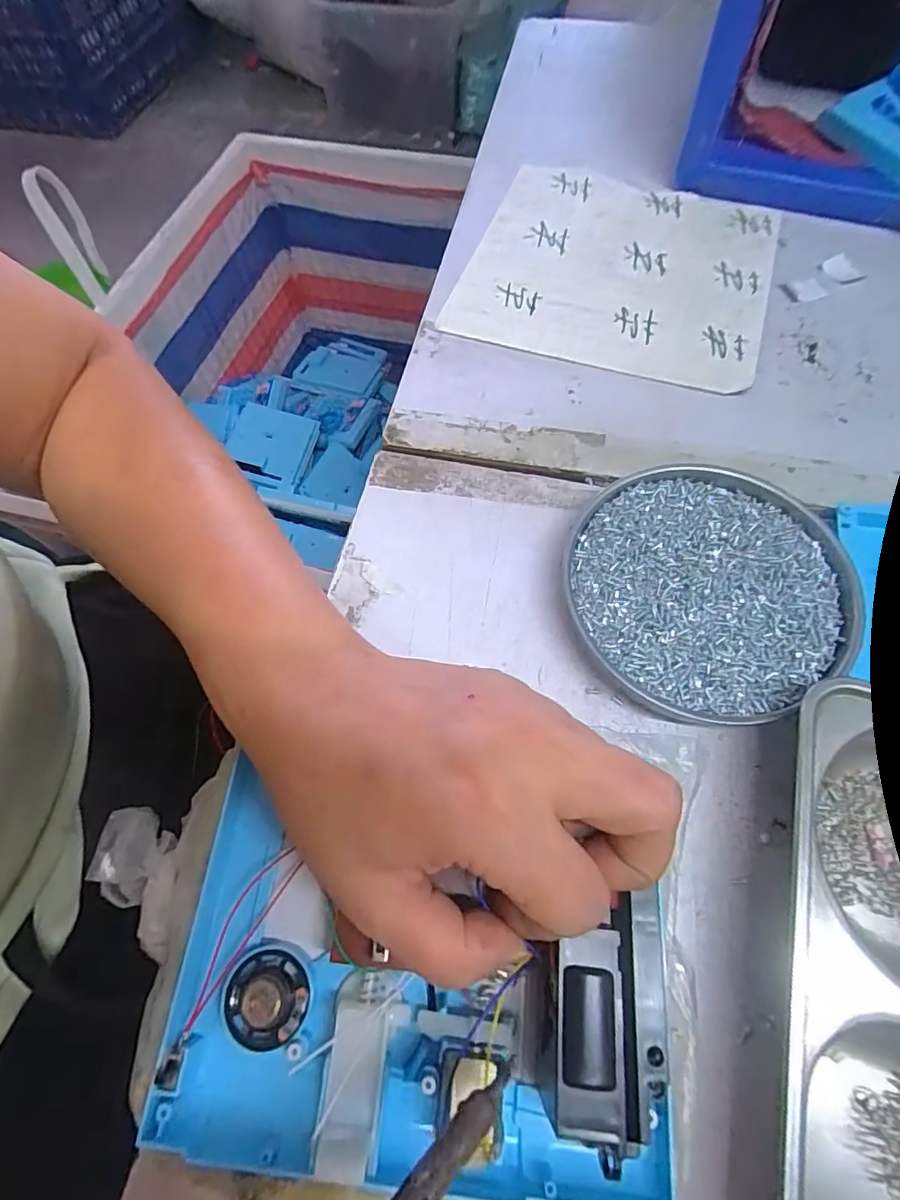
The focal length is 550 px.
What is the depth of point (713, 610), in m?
0.263
